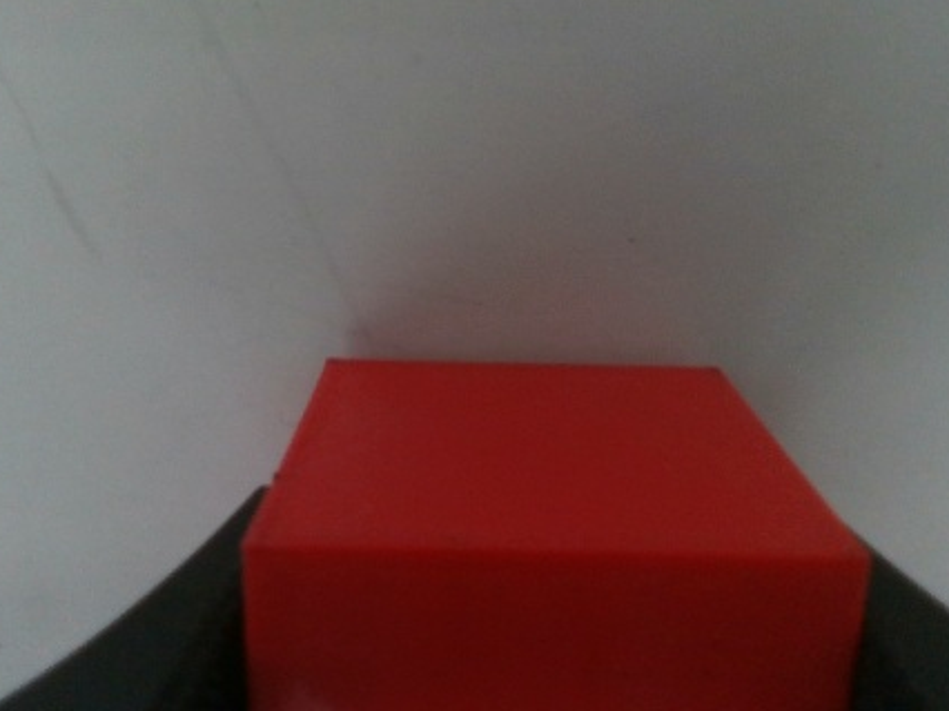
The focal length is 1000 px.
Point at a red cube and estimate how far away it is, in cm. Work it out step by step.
Location: (546, 540)
Edge pixels: (248, 536), (852, 536)
Apparent size = 852 - 248 = 604 px
True size ≈ 5.2 cm
Distance from the camera = focal length × true size / apparent size = 1000 × 5.2 / 604 = 8.6 cm
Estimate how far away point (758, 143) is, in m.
0.123
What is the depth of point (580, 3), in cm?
11.8
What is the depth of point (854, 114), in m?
0.123
